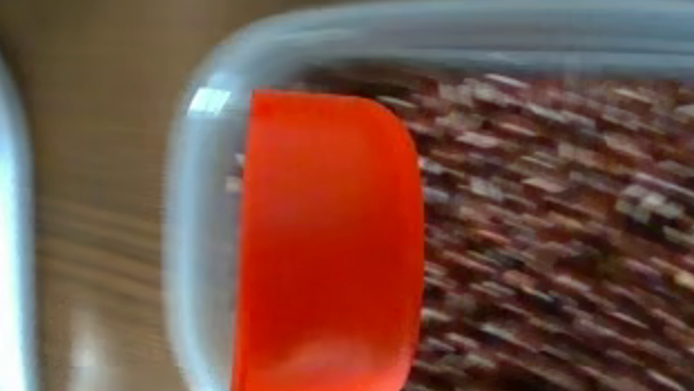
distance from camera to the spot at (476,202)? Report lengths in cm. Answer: Close to 18.0 cm.
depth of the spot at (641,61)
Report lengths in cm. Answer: Close to 15.4 cm.
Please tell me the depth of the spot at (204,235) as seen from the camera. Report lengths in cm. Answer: It's roughly 19.2 cm from the lens.
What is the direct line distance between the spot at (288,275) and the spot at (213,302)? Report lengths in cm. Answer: Around 10.7 cm.
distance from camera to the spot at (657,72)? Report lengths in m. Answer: The depth is 0.157 m.
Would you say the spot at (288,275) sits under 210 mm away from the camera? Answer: yes
